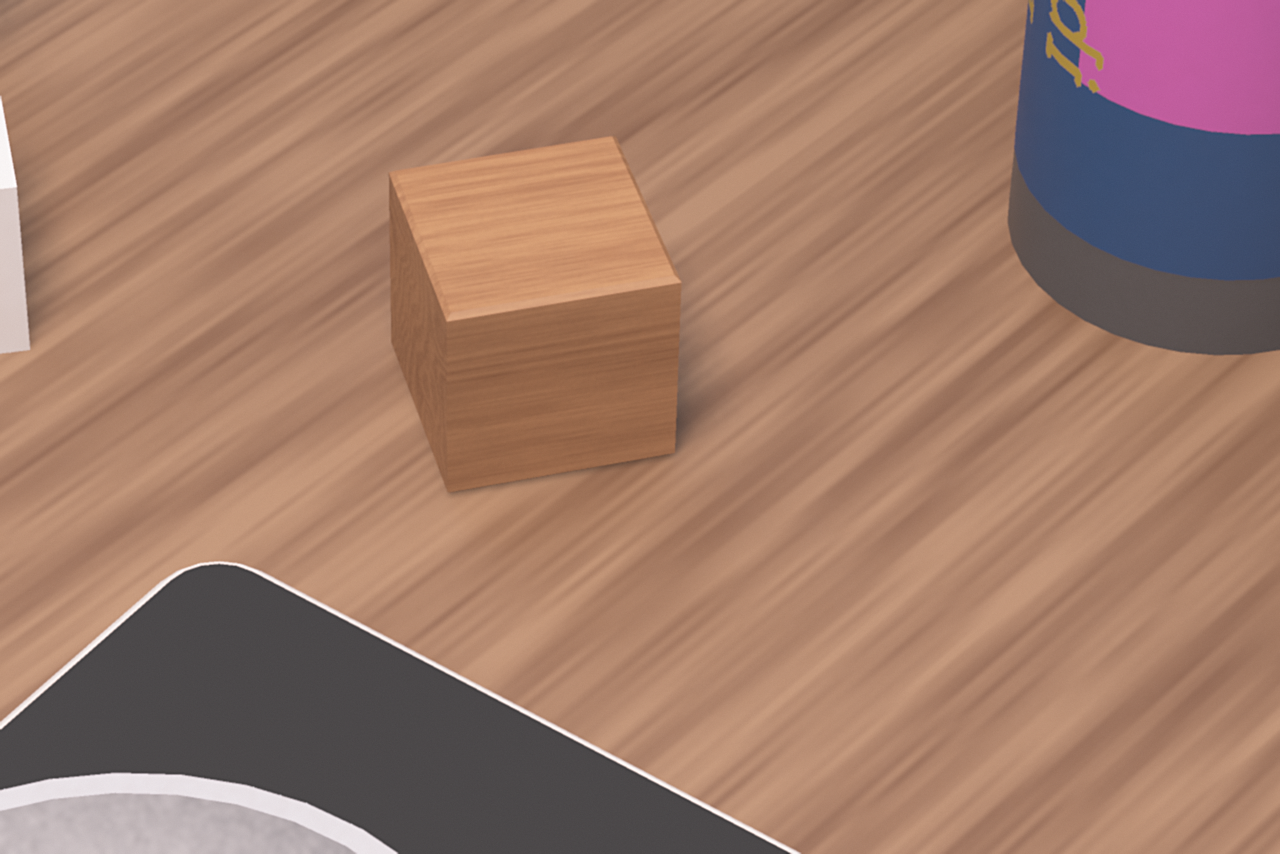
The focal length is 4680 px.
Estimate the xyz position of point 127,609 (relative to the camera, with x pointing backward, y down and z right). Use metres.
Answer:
(-0.664, 0.026, -0.073)

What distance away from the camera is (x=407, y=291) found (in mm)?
687

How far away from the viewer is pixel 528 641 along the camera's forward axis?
66.1 cm

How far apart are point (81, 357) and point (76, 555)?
43mm

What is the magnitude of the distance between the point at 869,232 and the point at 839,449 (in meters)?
0.051

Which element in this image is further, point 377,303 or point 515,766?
point 377,303

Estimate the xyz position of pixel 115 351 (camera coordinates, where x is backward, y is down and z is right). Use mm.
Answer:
(-706, -11, -79)

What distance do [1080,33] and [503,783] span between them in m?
0.146

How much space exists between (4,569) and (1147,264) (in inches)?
6.94

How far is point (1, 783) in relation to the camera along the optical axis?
62.7cm

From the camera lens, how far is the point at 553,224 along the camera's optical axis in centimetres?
67.6

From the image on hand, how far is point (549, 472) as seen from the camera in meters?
0.686

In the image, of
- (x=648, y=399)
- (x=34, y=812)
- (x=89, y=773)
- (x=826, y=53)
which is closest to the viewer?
(x=34, y=812)

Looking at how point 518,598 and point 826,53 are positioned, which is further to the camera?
point 826,53

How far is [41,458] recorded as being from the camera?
68.7 centimetres

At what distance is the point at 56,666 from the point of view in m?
0.655

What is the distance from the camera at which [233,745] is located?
24.94 inches
